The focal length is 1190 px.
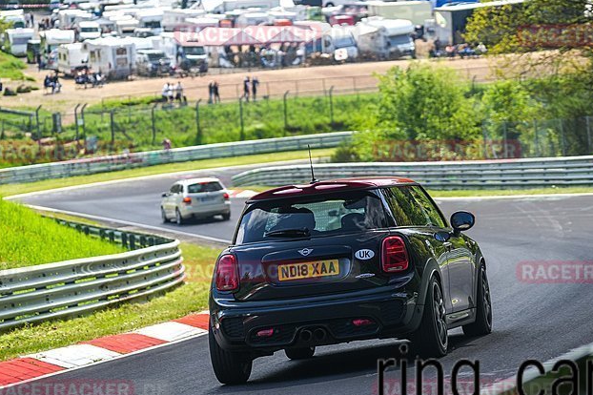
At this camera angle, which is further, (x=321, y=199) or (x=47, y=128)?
(x=47, y=128)

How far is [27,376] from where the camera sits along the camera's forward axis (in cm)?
1068

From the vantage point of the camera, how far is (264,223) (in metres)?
8.81

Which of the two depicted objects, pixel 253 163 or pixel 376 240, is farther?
pixel 253 163

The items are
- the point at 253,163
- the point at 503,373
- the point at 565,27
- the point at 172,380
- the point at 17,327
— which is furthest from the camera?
the point at 253,163

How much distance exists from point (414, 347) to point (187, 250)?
17.6 m

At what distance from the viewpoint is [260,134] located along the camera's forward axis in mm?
64107

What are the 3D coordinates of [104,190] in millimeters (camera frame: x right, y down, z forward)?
(-7736, -287, 47648)

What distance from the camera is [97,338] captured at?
42.9ft

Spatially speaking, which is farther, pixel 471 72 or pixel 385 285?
pixel 471 72

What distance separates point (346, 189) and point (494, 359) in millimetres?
1642

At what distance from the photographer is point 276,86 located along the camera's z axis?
247ft

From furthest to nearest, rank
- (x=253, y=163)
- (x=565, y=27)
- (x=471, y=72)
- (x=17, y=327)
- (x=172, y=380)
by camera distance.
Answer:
(x=471, y=72)
(x=253, y=163)
(x=565, y=27)
(x=17, y=327)
(x=172, y=380)

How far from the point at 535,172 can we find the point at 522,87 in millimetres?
8595

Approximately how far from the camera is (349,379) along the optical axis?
8419 mm

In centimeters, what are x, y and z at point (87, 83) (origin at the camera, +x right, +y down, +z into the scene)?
(-1352, -736, 7627)

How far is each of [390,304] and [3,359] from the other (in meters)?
5.08

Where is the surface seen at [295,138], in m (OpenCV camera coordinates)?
(-0.07, -2.97, 60.19)

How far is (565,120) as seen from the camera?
34.7 meters

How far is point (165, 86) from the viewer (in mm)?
71160

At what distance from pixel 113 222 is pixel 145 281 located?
17697 mm

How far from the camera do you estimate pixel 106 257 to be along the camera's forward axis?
1581cm

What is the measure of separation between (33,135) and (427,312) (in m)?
53.4
